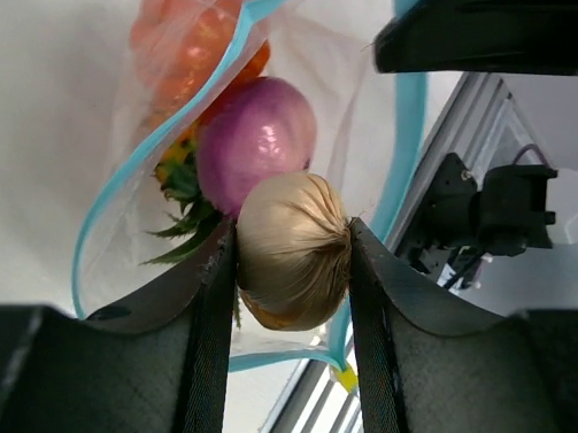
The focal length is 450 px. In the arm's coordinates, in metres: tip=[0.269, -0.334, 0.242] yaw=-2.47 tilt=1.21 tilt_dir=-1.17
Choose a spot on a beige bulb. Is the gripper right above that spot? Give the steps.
Beige bulb: at (293, 250)
Spot straight below the gripper: (293, 227)
Error right in the picture ≈ -0.010 m
Error up in the picture ≈ -0.009 m
Picture right, in the arm's axes = (cos(yaw), sin(yaw)) = (cos(-2.47), sin(-2.47)) = (-0.783, -0.622)
Picture up, in the arm's axes = (-sin(yaw), cos(yaw)) = (0.622, -0.783)
Move = error right * picture right + error up * picture up = -0.010 * (-0.783, -0.622) + (-0.009) * (0.622, -0.783) = (0.002, 0.013) m
Goal = tip + move = (0.269, -0.334) + (0.002, 0.013) = (0.271, -0.321) m
Length of the move = sqrt(0.002^2 + 0.013^2) = 0.013 m
Lined up (within 0.02 m)? 0.013 < 0.02, so yes
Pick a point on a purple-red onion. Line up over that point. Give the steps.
Purple-red onion: at (262, 137)
Spot straight below the gripper: (293, 227)
Error right in the picture ≈ 0.020 m, ignoring height (the point only appears left of the landing spot because of the viewpoint)
Error up in the picture ≈ 0.051 m
Picture right, in the arm's axes = (cos(yaw), sin(yaw)) = (cos(-2.47), sin(-2.47)) = (-0.783, -0.622)
Picture up, in the arm's axes = (-sin(yaw), cos(yaw)) = (0.622, -0.783)
Move = error right * picture right + error up * picture up = 0.020 * (-0.783, -0.622) + 0.051 * (0.622, -0.783) = (0.016, -0.052) m
Goal = tip + move = (0.269, -0.334) + (0.016, -0.052) = (0.285, -0.386) m
Length of the move = sqrt(0.016^2 + (-0.052)^2) = 0.054 m
Lined up to begin with (within 0.02 m)? 0.054 >= 0.02, so no
